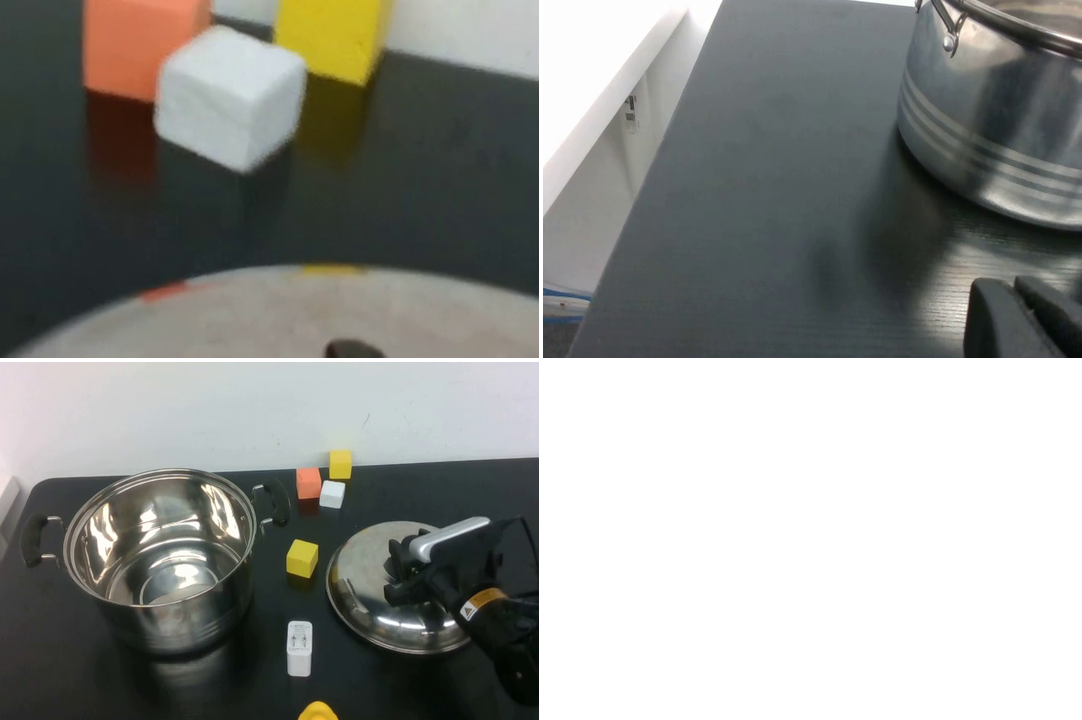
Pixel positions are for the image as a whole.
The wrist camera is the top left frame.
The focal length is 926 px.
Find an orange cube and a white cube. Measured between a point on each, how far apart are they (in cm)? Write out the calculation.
Orange cube: pixel (144, 27), depth ~ 30.8 cm
White cube: pixel (230, 96), depth ~ 28.1 cm
Offset in the image plane ~ 3.6 cm
Depth offset = 30.8 - 28.1 = 2.7 cm
Distance = sqrt(offset in the image plane**2 + depth offset**2) = sqrt(3.6**2 + 2.7**2) = 4.5 cm
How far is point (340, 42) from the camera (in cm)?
33.4
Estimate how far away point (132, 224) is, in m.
0.265
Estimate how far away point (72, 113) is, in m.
0.314
